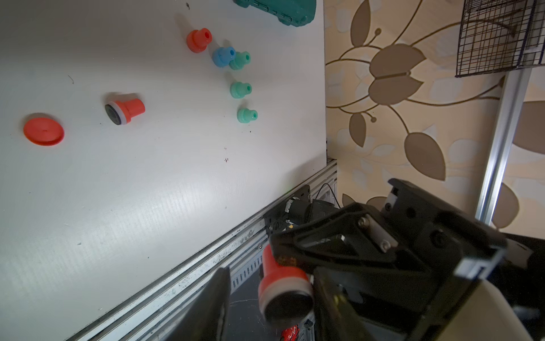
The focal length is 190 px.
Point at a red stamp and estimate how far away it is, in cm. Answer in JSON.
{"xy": [199, 39], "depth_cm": 27.1}
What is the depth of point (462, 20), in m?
0.428
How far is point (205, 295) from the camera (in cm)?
7.4
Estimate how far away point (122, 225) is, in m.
0.252
